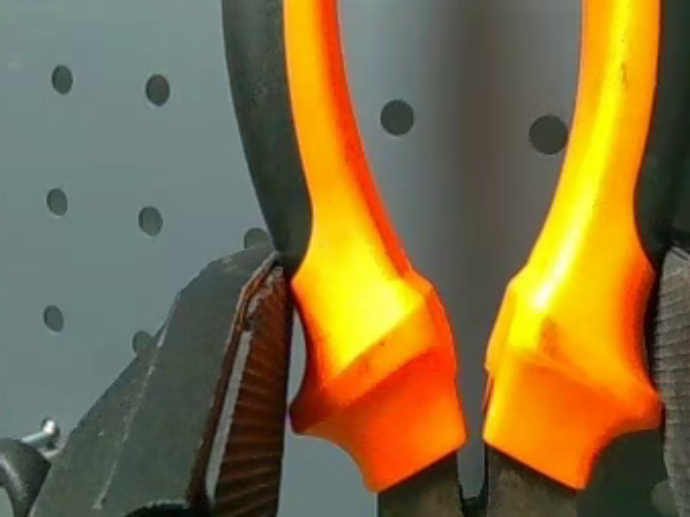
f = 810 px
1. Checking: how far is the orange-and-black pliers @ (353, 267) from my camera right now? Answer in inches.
3.3 in
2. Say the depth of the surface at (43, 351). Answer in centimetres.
18.0 cm
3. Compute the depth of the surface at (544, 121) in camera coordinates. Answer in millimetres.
123 mm
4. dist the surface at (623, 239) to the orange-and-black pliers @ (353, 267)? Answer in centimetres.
2.9 cm
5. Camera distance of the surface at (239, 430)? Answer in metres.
0.070 m
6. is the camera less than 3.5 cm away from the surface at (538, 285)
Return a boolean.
false
